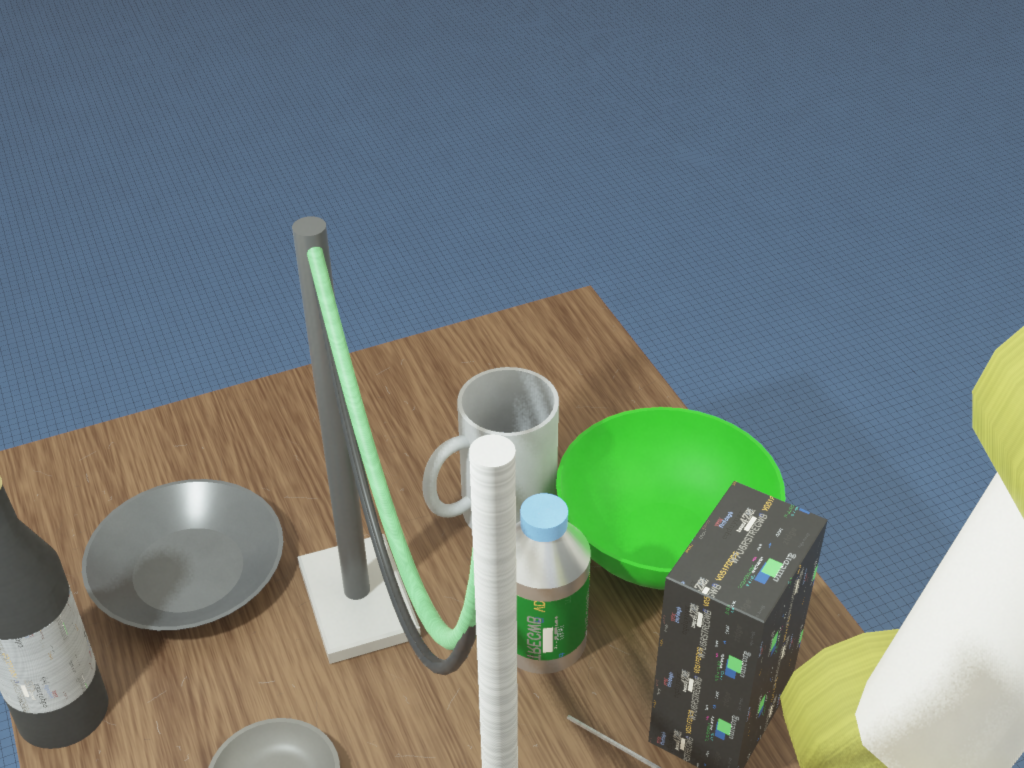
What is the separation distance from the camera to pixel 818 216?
2411mm

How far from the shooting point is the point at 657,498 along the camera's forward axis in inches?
40.53

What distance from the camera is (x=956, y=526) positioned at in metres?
1.86

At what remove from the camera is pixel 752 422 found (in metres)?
2.01

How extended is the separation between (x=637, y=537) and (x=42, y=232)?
67.57 inches

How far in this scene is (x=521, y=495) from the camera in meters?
0.97

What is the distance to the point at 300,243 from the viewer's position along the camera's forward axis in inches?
29.15

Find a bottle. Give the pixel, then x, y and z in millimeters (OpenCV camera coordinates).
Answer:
(550, 586), at (24, 129, 855)

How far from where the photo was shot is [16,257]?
233.7cm

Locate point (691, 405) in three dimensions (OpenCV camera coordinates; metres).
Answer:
(0.273, 0.033, 2.043)

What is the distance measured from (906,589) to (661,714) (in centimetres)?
102.3

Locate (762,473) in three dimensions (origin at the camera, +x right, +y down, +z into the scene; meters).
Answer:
(0.186, 0.066, 0.996)

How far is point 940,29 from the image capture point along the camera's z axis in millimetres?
2933

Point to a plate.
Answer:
(182, 554)

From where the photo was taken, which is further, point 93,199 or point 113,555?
point 93,199

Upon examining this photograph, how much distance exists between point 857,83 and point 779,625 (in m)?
2.19

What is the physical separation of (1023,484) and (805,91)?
2349mm

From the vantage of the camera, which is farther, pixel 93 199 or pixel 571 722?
pixel 93 199

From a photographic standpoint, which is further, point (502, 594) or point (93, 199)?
point (93, 199)
